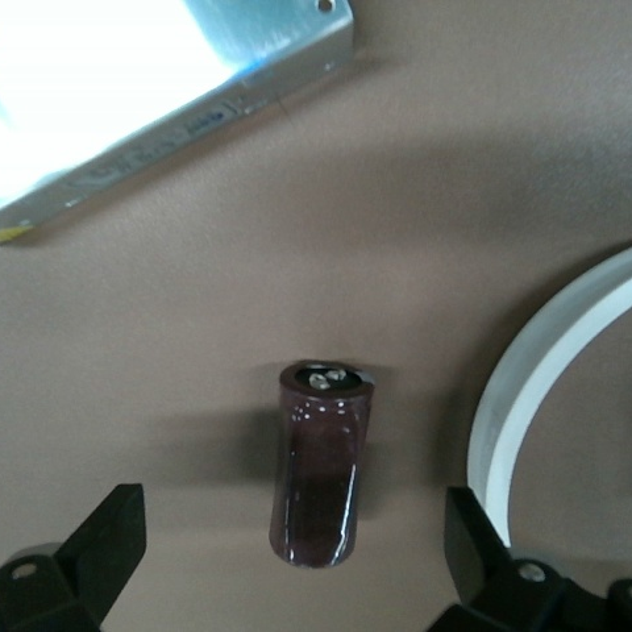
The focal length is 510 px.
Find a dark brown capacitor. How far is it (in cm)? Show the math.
Position in the image: (324, 462)
Edge pixels: (314, 568), (328, 363)
Span in the image = √((328 - 314)² + (568 - 363)²) = 205 px
Actual span ≈ 6.6 cm
Depth = focal length · actual span / span in the image = 510 · 6.6 / 205 = 16.4 cm
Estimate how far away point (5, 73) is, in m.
0.117
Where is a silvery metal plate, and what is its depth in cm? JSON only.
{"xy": [99, 105], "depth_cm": 11.8}
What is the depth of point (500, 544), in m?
0.117
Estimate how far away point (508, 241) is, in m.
0.162
